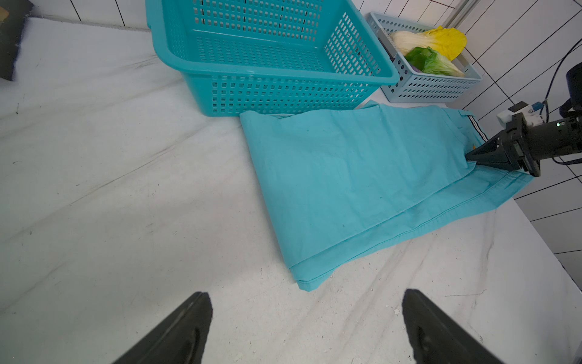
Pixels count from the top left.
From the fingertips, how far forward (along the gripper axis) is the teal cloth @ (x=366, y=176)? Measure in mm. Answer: 230 mm.
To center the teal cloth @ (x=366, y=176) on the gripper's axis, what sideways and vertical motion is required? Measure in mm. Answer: Right: 111 mm and down: 51 mm.
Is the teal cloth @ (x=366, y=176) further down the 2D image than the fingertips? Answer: No.
